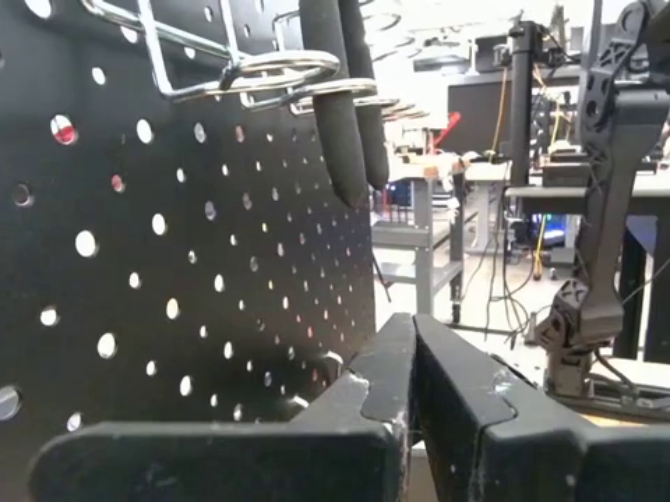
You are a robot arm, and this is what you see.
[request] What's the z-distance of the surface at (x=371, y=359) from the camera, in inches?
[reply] 3.1 in
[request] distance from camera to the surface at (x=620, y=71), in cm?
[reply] 45.1 cm
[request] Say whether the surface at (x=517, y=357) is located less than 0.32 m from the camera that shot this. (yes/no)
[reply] No
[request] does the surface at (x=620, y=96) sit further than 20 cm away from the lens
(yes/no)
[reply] Yes
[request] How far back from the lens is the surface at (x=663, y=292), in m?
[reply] 1.040 m
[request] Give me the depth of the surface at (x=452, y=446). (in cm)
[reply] 7.5 cm
